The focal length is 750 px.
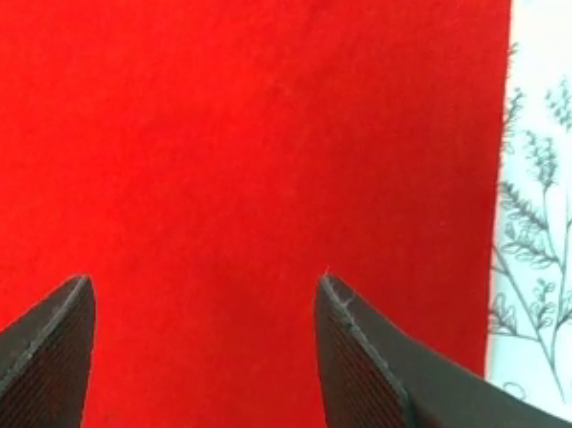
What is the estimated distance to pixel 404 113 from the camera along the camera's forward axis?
0.732 feet

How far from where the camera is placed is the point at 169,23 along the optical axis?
237 mm

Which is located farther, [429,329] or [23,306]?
[23,306]

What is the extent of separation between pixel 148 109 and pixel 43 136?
3.9 cm

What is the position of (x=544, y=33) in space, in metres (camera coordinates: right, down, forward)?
(0.072, -0.051, 0.216)

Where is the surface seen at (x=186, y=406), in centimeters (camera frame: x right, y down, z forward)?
(-3.2, 6.1, 23.8)

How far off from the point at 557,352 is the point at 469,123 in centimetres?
6.9

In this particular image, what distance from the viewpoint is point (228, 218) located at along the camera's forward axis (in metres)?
0.23

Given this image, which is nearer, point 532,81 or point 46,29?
point 532,81

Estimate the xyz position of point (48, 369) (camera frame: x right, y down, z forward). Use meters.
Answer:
(-0.033, 0.022, 0.103)

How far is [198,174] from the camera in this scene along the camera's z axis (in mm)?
235

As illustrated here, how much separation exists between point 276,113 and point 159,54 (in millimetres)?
43

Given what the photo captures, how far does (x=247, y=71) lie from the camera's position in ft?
0.76

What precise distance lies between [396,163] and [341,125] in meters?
0.02

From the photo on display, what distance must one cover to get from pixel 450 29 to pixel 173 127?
0.09 meters

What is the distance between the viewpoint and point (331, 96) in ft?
0.74

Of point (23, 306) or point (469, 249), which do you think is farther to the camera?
point (23, 306)

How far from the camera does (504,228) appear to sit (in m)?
0.22

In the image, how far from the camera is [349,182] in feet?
0.74

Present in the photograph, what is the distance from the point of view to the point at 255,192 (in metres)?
0.23

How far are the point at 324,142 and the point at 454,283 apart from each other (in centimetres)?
5.6
